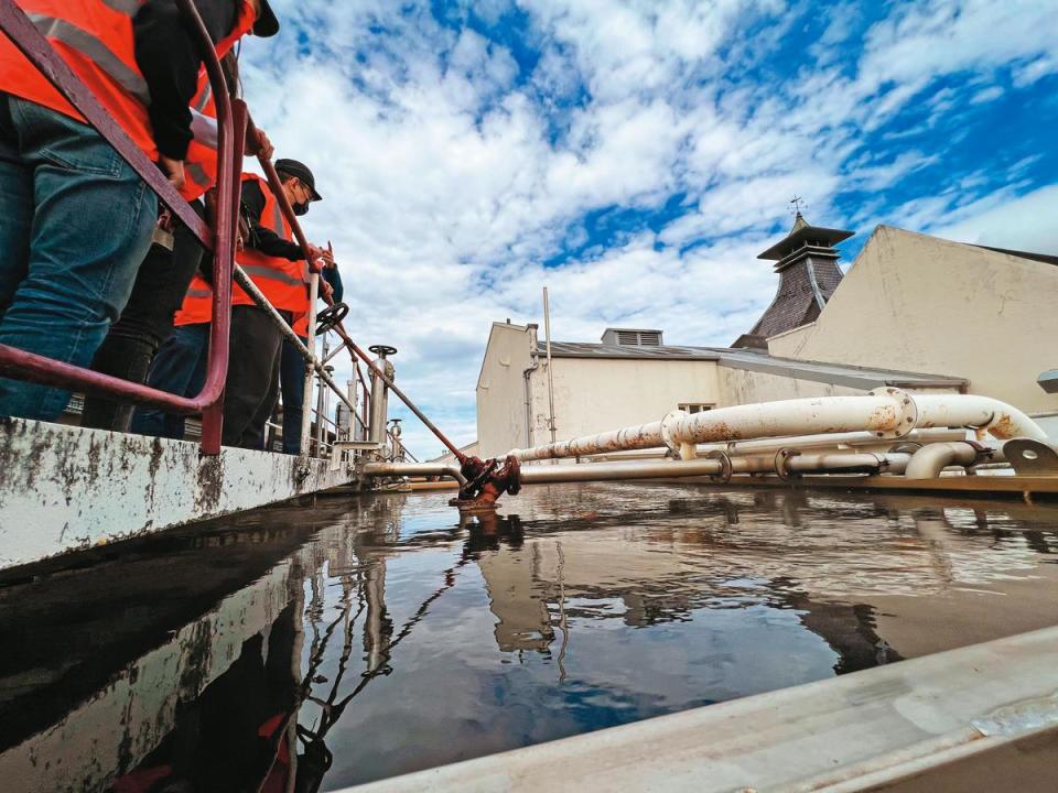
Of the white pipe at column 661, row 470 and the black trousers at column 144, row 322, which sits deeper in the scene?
The farther one is the white pipe.
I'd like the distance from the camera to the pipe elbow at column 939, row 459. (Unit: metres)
3.585 m, roughly.
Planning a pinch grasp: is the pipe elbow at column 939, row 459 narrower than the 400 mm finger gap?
yes
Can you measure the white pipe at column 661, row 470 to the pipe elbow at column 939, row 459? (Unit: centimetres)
My estimate is 170.6 cm.
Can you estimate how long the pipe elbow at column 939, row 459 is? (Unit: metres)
I'd put the pipe elbow at column 939, row 459 at 0.463 m.
